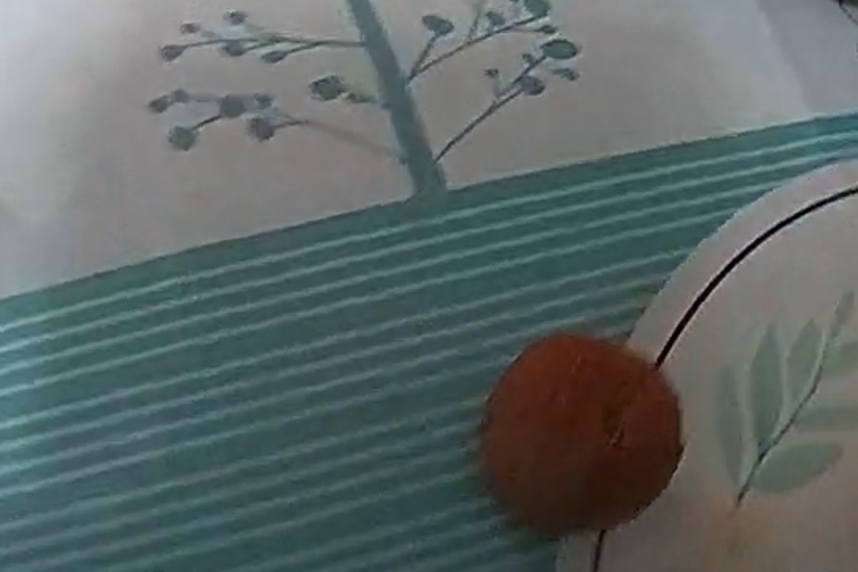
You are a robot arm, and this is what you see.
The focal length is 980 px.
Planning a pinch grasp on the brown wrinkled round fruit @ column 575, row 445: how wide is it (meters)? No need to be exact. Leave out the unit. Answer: 0.03
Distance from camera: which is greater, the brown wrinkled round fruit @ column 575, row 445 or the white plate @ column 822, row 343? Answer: white plate
